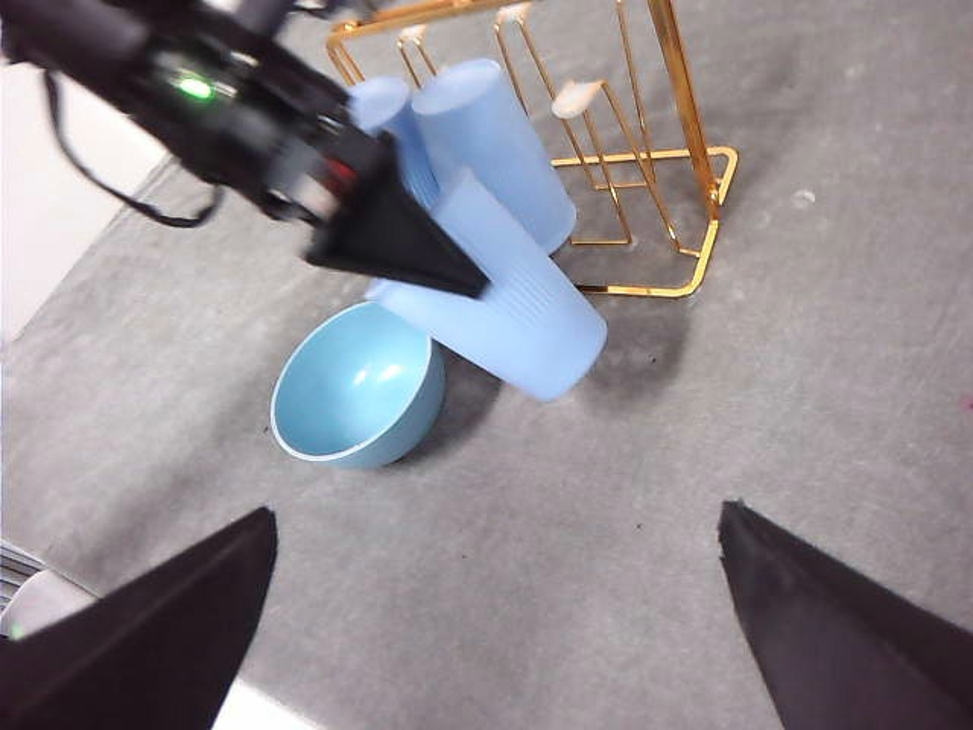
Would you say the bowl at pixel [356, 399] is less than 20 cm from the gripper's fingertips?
No.

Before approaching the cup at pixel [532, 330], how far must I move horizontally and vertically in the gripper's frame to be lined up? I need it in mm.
right 15 / down 27

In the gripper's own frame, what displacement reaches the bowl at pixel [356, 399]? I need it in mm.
left 100 / down 125 / forward 334

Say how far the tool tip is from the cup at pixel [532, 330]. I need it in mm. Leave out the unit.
194

